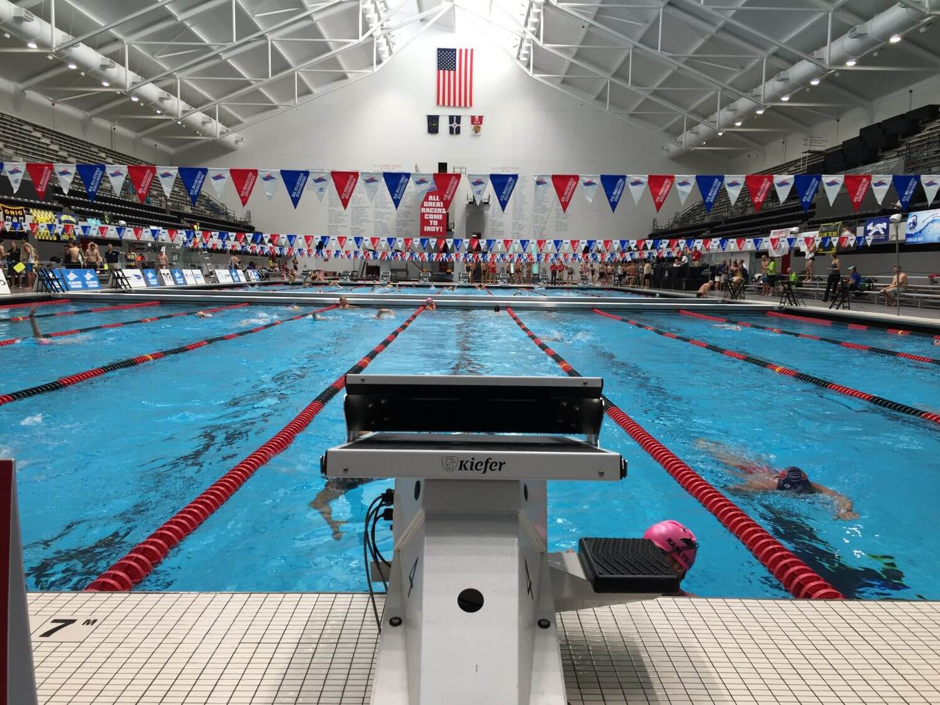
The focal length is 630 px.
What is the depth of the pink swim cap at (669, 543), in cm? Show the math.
Edges: (649, 526), (694, 563)
Physical size: about 18.7 cm
Size in the image = sqrt((694 - 649)^2 + (563 - 526)^2) = 58 px
Depth = focal length * physical size / size in the image = 630 * 18.7 / 58 = 203.1 cm
